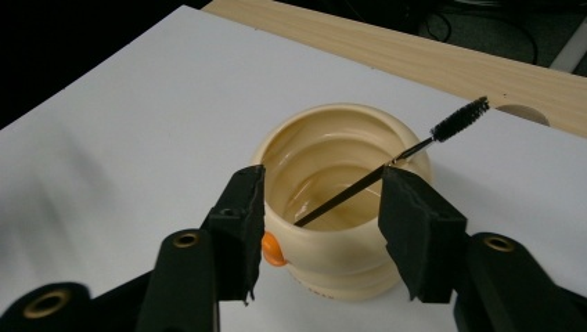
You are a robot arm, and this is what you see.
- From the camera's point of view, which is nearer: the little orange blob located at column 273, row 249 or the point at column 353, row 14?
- The closer one is the little orange blob located at column 273, row 249.
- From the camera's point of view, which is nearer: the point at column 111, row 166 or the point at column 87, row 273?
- The closer one is the point at column 87, row 273.
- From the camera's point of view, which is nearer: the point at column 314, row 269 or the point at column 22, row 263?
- The closer one is the point at column 314, row 269.
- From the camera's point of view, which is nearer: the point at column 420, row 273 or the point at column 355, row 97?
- The closer one is the point at column 420, row 273.
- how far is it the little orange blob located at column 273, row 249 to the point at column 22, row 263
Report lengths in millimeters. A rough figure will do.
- 313 mm or so.
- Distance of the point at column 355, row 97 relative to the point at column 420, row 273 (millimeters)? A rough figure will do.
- I get 261 mm.
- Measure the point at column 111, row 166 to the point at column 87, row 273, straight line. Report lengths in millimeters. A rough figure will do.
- Roughly 126 mm in a straight line.
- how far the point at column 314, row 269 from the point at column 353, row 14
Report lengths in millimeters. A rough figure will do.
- roughly 1352 mm
